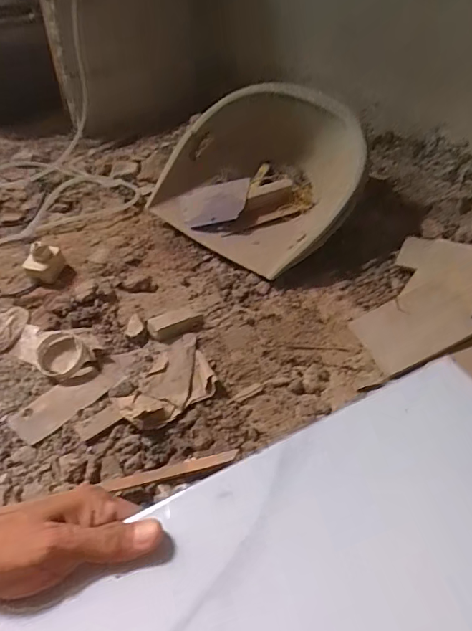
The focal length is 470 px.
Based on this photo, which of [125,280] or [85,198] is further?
[85,198]

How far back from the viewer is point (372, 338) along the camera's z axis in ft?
2.802

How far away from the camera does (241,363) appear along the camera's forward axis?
2.599 ft

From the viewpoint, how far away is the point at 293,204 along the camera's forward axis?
44.18 inches

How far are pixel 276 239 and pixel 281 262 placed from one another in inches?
3.07

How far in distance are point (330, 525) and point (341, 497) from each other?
1.9 cm

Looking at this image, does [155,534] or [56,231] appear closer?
[155,534]

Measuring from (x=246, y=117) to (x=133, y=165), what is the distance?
0.383m

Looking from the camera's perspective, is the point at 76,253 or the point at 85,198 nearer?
the point at 76,253

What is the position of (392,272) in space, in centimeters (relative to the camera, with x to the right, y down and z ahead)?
(32.6, -9.0, 97.7)

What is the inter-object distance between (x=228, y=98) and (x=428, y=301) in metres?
0.731

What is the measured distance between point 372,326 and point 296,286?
183mm

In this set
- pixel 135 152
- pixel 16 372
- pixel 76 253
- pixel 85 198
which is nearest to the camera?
pixel 16 372

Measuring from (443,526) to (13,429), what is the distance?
592mm

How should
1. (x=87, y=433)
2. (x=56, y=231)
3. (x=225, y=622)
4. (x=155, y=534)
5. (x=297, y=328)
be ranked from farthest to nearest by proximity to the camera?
(x=56, y=231) → (x=297, y=328) → (x=87, y=433) → (x=155, y=534) → (x=225, y=622)

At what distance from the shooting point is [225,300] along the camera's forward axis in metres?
0.926

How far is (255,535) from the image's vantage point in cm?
30.1

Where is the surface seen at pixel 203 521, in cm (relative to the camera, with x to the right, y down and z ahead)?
(-2.1, 13.7, 31.1)

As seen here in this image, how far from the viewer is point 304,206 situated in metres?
1.125

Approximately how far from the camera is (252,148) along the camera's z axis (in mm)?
1194

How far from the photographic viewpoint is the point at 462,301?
0.856 meters

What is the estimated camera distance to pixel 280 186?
3.733 ft

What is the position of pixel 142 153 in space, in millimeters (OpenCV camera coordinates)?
(-278, -483, 1407)
